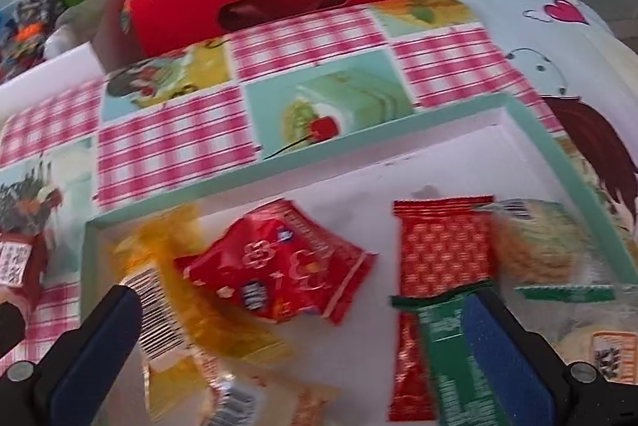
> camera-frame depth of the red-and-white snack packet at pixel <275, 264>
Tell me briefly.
6.9in, roughly.
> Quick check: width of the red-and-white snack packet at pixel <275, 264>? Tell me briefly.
That'd be about 2.6in.
